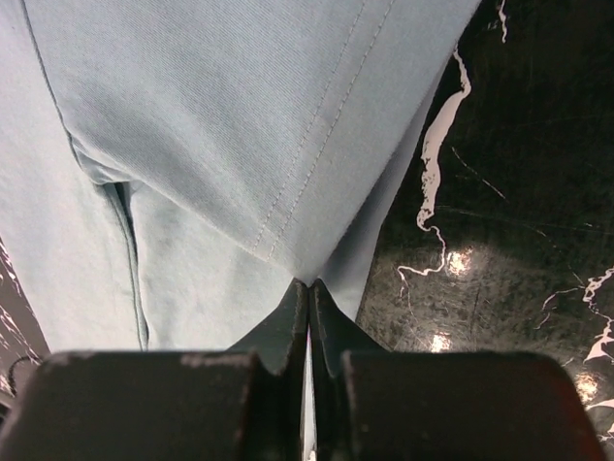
Point (193,413) or point (405,107): which one is nearer the camera?
Point (193,413)

Are the camera and point (592,90) separated by more than 4 cm? Write 1 for yes and 0 for no.
1

I'd like the distance from the camera to point (521,223). Round it.
12 cm

Tell me the distance from the camera to point (148,69). Round it.
15 cm

